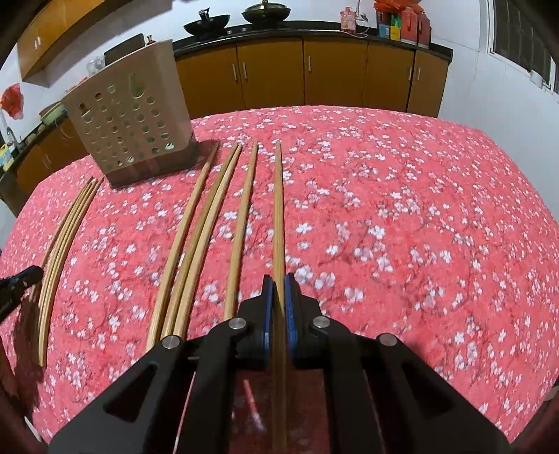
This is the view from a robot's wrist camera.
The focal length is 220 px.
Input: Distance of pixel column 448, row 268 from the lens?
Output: Close to 12.2 cm.
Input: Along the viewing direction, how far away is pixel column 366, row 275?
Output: The camera is 12.8 cm from pixel column 366, row 275.
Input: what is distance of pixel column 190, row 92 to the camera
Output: Depth: 103.3 cm.
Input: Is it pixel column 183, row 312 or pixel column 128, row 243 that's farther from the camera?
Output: Probably pixel column 128, row 243.
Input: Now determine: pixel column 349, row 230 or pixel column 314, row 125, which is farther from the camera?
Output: Pixel column 314, row 125, it's more distant.
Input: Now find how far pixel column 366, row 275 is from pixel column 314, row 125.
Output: About 21.0 cm, straight-line.
